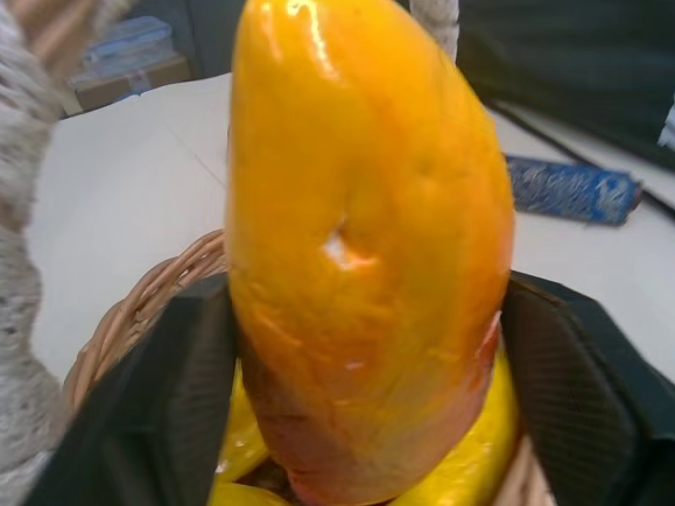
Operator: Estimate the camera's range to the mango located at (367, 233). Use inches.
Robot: about 2.6 inches
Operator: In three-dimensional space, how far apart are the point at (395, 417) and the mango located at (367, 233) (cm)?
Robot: about 3.5 centimetres
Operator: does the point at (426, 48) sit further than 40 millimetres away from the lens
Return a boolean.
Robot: true
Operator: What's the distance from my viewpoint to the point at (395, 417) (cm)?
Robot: about 7.9 centimetres
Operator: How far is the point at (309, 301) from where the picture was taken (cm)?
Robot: about 6.7 centimetres
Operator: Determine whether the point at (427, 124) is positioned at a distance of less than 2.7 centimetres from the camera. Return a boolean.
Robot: false
